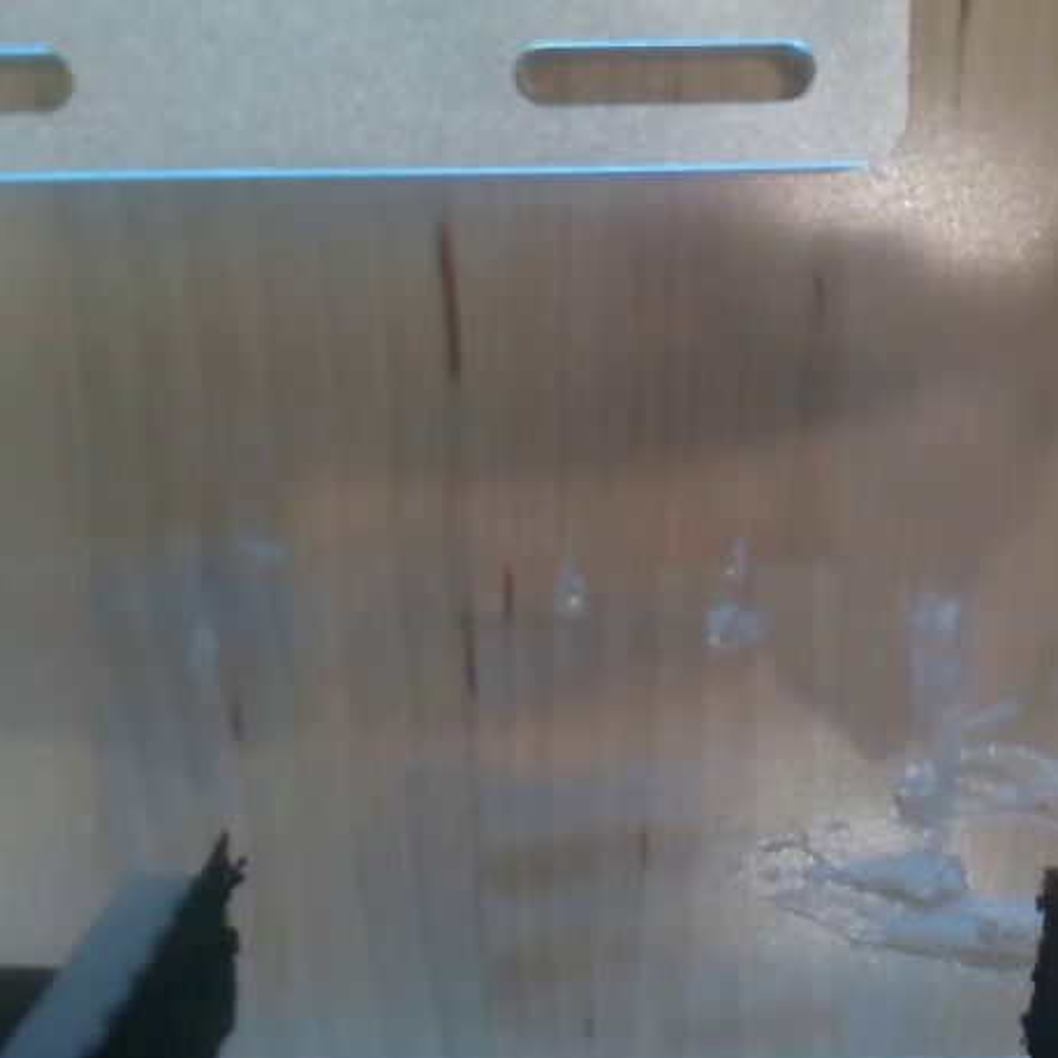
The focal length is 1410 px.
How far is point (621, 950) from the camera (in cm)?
16.9
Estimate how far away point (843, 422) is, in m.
0.158
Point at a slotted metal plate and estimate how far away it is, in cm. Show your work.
Pixel: (188, 86)
Opposite edges: (72, 91), (906, 91)
Size in the image = 906 - 72 = 834 px
Physical size: about 8.4 cm
Distance from the camera = focal length * physical size / size in the image = 1410 * 8.4 / 834 = 14.2 cm
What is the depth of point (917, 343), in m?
0.156
